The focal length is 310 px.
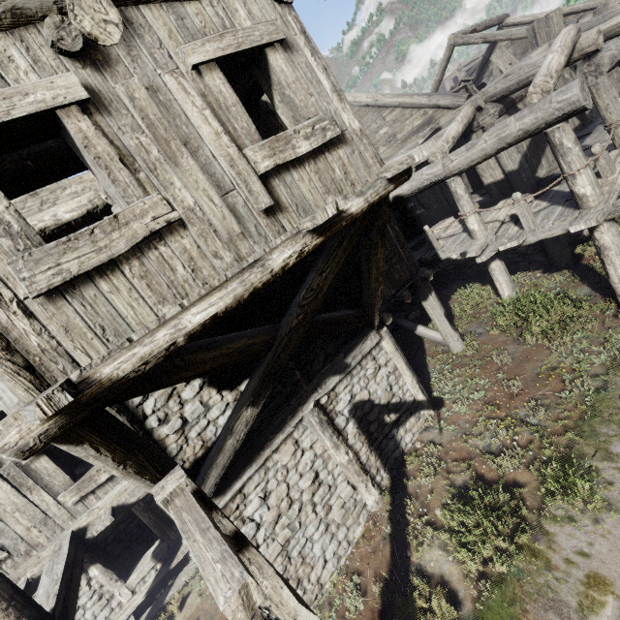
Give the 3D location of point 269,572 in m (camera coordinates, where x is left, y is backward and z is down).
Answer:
(0.39, -3.03, 2.56)

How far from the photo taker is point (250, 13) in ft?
11.9

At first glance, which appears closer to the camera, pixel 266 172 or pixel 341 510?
pixel 266 172

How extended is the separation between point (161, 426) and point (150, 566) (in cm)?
704

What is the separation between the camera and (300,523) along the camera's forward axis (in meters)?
5.76

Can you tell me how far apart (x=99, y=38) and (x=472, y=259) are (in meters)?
8.97

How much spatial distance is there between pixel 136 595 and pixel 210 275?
10.4 metres

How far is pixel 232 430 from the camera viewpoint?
455 cm

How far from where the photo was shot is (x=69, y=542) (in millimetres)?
5746

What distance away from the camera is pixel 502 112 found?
8680mm

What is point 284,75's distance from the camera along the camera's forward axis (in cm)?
371

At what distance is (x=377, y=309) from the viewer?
250 inches

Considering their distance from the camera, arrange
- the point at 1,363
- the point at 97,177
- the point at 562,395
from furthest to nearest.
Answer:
the point at 562,395, the point at 97,177, the point at 1,363

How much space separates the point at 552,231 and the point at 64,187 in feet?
34.6

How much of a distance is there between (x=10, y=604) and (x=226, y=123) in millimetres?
6361

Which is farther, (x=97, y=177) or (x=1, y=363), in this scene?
(x=97, y=177)

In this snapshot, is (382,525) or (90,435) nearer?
(90,435)

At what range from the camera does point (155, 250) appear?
9.56ft

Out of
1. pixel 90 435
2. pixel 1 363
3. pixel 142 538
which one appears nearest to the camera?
pixel 1 363

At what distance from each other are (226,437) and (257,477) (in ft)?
4.53

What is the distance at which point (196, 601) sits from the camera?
25.8 ft

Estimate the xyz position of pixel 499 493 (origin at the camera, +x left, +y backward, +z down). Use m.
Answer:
(-3.19, -5.23, 3.10)

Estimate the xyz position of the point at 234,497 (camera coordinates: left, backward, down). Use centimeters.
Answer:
(126, -520, 314)
